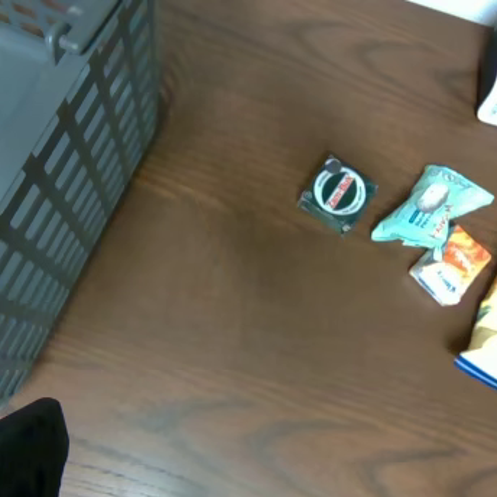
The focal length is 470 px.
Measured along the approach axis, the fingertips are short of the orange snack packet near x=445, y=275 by 355 mm.
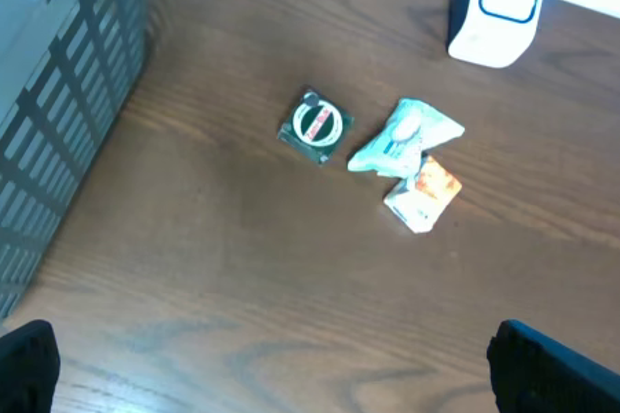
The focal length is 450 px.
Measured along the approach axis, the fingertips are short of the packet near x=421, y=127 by 404 mm.
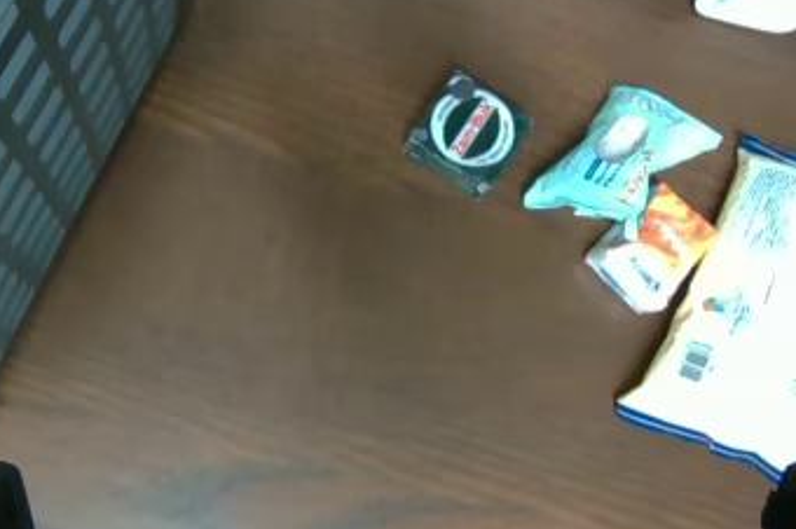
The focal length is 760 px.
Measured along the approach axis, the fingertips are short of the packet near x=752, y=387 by 287 mm.
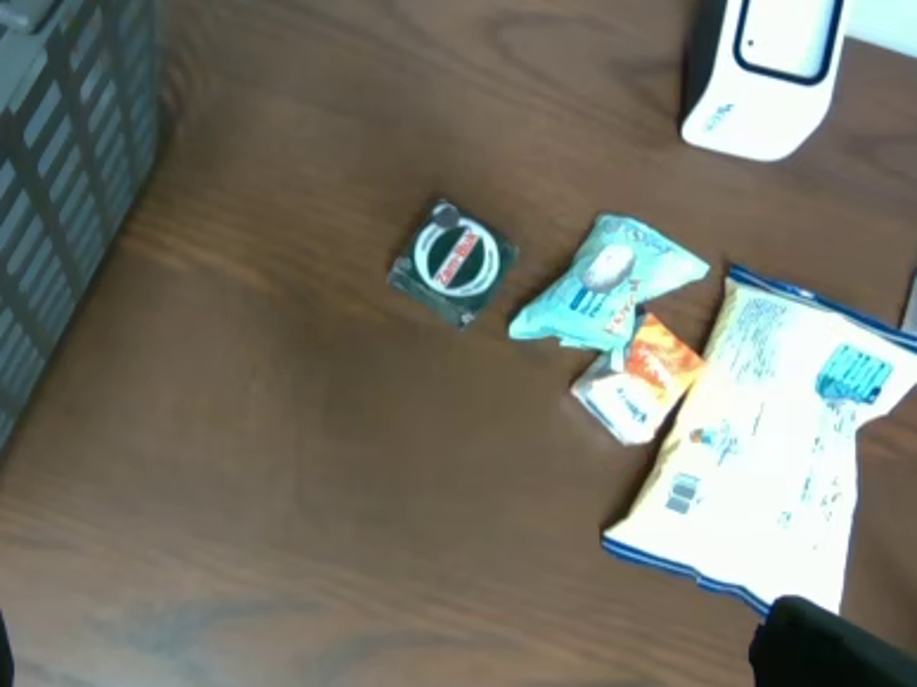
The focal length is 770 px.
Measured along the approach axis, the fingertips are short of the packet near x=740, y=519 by 287 mm.
